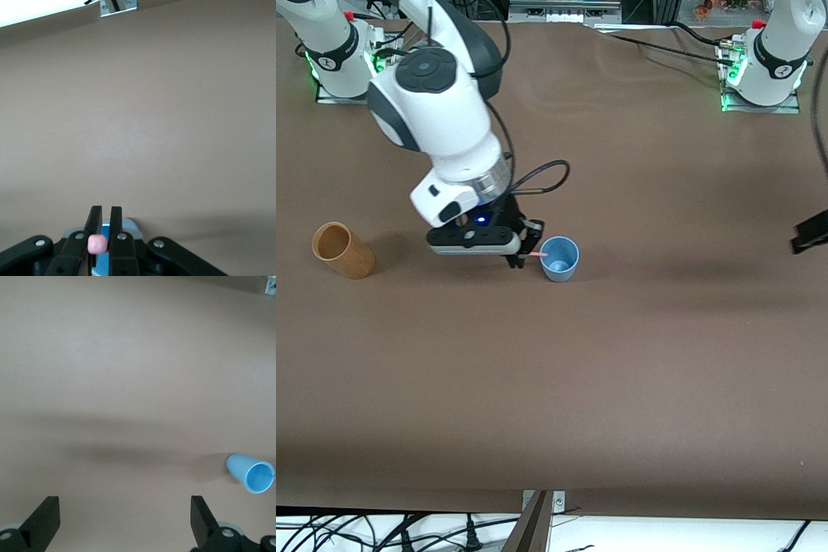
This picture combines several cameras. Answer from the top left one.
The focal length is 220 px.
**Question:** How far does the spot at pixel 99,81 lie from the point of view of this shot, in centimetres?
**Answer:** 46.6

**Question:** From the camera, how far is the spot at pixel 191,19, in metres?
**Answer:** 0.447

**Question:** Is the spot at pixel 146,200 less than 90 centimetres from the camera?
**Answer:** Yes.

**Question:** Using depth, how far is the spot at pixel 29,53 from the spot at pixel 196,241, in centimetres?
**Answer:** 53.7

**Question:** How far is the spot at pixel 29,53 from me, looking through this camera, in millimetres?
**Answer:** 507

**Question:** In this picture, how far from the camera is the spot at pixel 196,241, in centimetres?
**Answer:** 39.6

